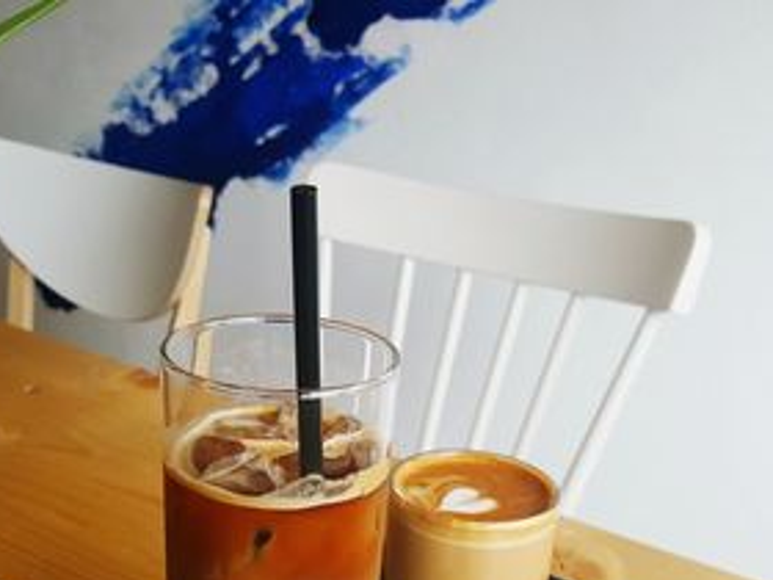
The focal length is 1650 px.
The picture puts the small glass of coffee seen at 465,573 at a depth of 59 centimeters.
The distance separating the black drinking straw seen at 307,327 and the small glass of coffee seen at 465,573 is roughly 12 centimeters.
